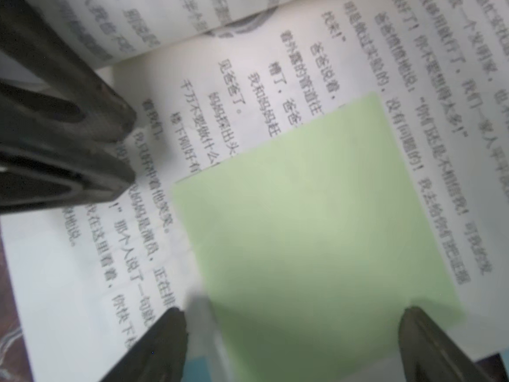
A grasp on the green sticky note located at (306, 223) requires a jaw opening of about three inches.
